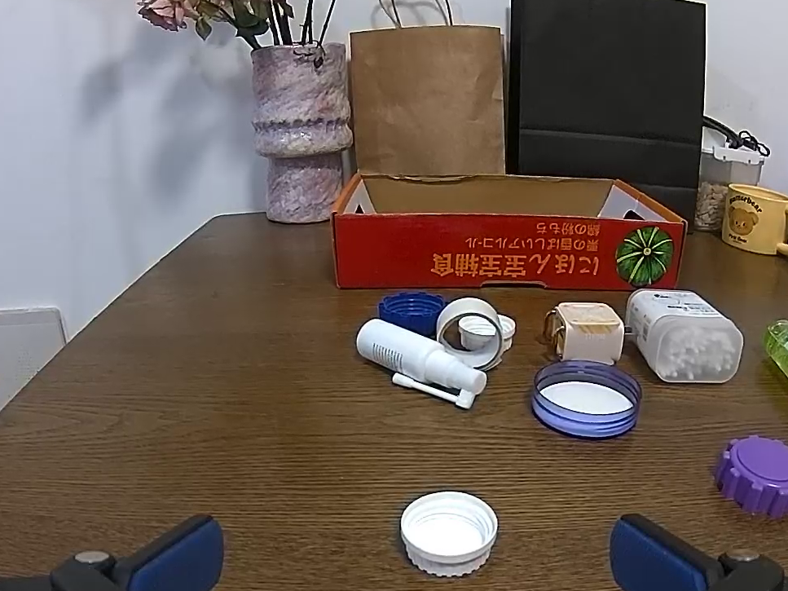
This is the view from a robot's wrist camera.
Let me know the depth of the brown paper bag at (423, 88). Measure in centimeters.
Somewhere near 75.0 centimeters.

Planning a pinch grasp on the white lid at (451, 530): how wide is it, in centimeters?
roughly 4.0 centimeters

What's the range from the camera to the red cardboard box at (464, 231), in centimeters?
Maybe 52.6 centimeters.

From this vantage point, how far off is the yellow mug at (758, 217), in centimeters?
Close to 68.2 centimeters.

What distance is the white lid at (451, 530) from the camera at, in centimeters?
About 25.2 centimeters from the camera.

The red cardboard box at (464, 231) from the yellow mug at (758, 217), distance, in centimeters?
43.5 centimeters or so.

